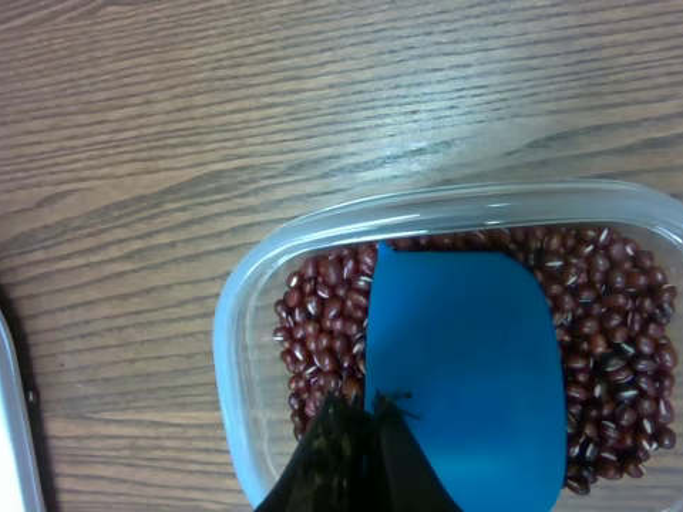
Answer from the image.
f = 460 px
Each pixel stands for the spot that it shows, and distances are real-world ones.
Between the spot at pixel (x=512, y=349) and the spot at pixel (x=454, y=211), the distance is four centimetres.
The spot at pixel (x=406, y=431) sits eight centimetres from the camera.
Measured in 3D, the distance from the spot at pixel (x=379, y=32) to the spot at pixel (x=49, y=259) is twenty centimetres.
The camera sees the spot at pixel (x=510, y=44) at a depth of eighteen centimetres.
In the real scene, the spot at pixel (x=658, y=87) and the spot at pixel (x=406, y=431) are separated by eighteen centimetres, point to point.
